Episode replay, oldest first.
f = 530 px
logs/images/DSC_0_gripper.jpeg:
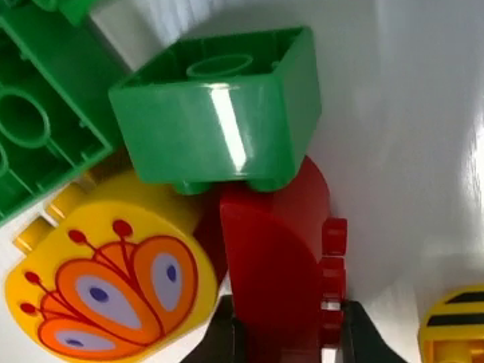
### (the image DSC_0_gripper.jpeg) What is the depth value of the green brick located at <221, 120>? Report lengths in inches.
3.6 inches, roughly.

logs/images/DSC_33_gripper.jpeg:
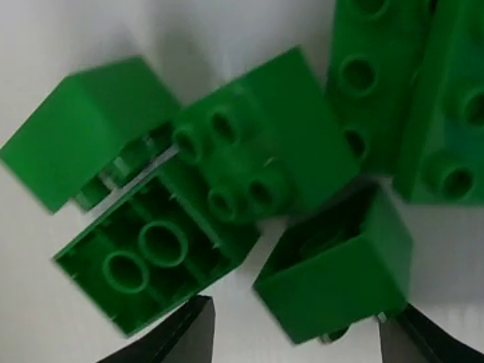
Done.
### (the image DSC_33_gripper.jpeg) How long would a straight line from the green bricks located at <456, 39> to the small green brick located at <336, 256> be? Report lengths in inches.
Straight line: 2.0 inches.

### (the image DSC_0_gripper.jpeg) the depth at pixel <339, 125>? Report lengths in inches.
The depth is 4.7 inches.

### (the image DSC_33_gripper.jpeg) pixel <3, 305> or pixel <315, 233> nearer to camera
pixel <315, 233>

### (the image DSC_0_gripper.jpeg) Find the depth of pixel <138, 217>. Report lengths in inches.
The camera is 4.3 inches from pixel <138, 217>.

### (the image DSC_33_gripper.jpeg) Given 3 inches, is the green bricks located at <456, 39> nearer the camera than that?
No

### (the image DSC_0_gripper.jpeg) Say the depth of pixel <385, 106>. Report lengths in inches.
Close to 4.5 inches.

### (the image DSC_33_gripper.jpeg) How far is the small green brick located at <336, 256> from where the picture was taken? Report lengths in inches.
Close to 4.5 inches.

